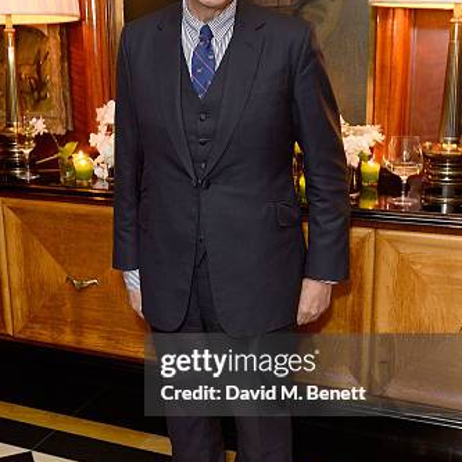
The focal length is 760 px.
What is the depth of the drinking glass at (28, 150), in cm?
272.3
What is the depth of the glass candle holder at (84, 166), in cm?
260.9
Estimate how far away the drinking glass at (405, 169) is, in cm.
223.2
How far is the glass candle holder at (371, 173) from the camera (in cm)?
236.3
